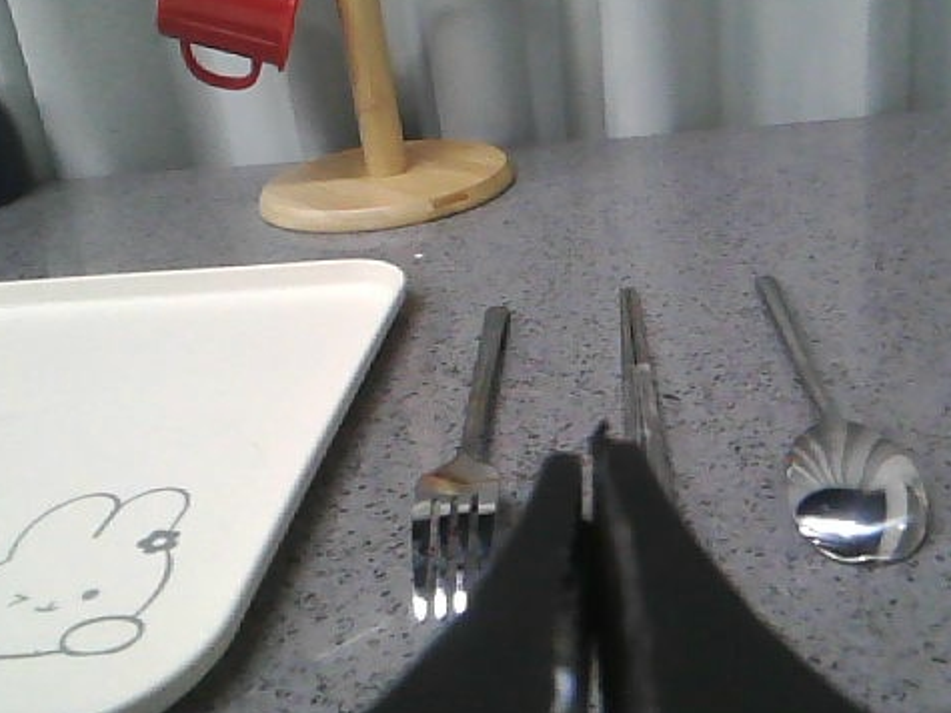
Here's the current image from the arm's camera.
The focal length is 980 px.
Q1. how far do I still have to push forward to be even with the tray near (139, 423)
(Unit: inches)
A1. 8.3 in

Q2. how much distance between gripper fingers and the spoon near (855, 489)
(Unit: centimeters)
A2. 17.6 cm

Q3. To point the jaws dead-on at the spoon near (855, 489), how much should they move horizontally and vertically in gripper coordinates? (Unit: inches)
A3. 2.9 in to the right; 3.4 in down

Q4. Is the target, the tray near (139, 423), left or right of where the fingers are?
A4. left

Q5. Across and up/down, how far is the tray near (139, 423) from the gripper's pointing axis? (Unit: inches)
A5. 6.3 in to the left; 4.3 in down

